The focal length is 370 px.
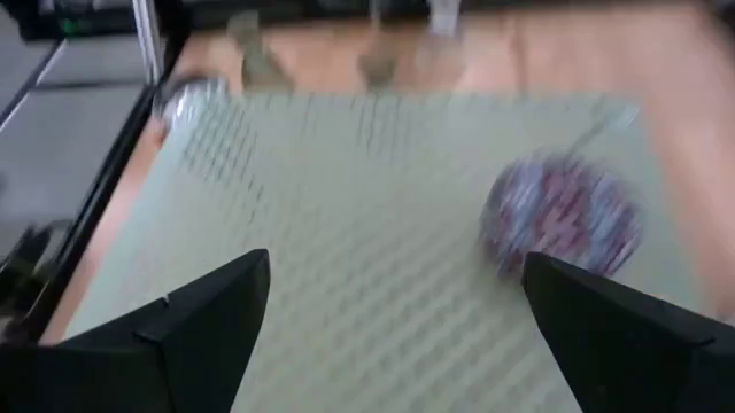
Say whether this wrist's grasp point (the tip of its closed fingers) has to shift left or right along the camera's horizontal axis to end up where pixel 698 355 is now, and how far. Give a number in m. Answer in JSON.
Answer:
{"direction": "right", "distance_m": 0.041}

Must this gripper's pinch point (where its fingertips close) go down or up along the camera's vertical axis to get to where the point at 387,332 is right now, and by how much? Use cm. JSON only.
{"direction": "down", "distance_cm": 4.2}

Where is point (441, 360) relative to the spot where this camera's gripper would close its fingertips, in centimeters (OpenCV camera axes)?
(2.4, 5.2, 6.1)

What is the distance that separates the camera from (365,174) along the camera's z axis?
0.23m

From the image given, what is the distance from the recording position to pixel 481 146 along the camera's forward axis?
0.763 ft

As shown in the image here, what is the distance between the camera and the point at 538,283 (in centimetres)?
9.9

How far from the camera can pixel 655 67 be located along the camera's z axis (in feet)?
1.41

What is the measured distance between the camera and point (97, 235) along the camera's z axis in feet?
1.31

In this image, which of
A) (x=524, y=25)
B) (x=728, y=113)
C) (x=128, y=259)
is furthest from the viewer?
(x=524, y=25)

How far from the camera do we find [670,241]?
0.608ft

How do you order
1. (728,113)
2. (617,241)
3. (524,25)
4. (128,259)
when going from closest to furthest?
1. (617,241)
2. (128,259)
3. (728,113)
4. (524,25)

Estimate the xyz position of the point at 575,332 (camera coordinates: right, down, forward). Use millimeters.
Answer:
(48, 29, 84)

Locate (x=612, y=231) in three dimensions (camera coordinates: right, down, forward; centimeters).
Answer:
(10.5, 1.0, 15.7)

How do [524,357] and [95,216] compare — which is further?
[95,216]

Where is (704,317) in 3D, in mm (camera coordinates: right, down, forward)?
(62, 20, 67)

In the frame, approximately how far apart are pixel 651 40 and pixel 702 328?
0.54 metres

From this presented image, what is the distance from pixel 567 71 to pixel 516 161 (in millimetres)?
299

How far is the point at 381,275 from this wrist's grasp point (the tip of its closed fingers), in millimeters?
88

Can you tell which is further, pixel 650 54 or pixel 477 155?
pixel 650 54

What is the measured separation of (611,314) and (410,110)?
20.3 cm

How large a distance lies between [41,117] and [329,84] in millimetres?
407

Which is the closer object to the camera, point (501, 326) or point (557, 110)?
point (501, 326)

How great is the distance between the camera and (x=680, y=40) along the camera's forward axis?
0.45 metres

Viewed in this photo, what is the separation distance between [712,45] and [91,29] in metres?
0.87

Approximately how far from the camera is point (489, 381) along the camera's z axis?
6.42 inches

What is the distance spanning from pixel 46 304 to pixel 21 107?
350 mm

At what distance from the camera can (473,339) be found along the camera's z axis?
0.17 meters
